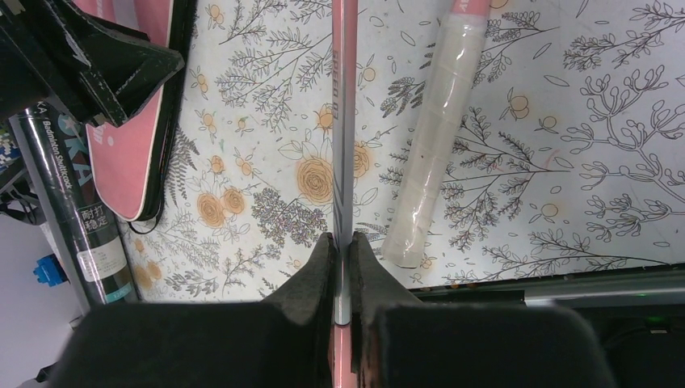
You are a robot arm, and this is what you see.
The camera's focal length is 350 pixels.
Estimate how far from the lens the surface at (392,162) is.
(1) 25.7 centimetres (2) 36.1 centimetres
1
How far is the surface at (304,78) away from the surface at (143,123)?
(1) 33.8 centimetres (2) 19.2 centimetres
2
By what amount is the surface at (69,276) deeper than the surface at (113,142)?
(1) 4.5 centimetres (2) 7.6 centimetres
2
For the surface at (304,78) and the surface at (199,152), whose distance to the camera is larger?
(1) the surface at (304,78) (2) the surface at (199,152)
2
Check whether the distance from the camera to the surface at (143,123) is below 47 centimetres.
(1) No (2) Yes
2
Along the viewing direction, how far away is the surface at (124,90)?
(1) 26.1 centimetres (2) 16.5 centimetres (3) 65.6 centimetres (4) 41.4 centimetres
1
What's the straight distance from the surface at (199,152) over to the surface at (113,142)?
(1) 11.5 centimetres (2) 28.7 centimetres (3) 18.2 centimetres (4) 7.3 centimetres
1
